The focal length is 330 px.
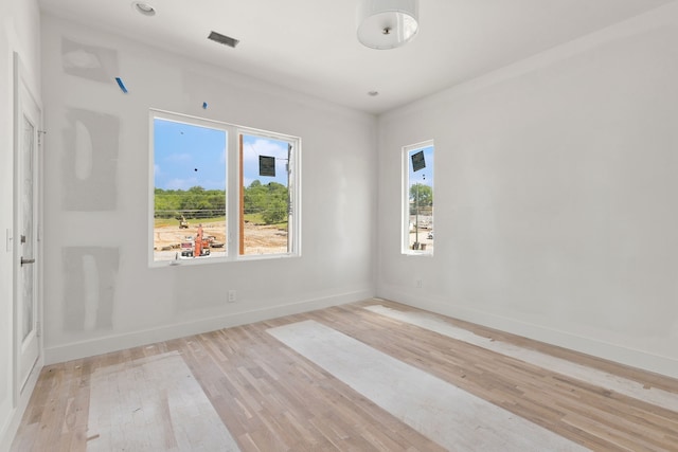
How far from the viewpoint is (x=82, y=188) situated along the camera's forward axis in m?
2.98

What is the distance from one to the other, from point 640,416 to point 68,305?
4.42 metres

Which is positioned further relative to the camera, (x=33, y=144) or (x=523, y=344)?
(x=523, y=344)

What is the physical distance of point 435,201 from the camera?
14.8ft

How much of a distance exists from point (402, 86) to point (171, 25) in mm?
2632

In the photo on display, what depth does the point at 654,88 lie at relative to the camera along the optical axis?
9.10 ft

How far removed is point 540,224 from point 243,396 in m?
3.25

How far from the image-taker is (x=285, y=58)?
11.7ft

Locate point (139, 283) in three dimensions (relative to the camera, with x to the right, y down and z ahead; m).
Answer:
(-1.97, 0.56, 3.27)

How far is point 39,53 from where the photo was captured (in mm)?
2770

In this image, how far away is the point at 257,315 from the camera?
406 centimetres

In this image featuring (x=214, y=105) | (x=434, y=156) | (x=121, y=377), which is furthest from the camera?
(x=434, y=156)

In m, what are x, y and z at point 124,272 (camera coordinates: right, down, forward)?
(-2.06, 0.45, 3.18)

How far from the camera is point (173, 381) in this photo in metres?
2.57

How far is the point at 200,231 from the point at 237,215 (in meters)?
0.46

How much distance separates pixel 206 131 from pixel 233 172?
0.53 m

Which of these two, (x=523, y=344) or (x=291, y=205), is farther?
(x=291, y=205)

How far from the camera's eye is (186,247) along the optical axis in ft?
12.0

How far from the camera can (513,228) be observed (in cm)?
371

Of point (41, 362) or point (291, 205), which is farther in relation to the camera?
point (291, 205)

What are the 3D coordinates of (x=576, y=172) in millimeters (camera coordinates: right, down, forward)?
(2297, -522, 3209)

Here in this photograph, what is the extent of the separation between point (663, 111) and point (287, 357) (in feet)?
12.5

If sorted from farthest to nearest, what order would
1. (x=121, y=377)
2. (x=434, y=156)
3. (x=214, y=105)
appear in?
(x=434, y=156) → (x=214, y=105) → (x=121, y=377)
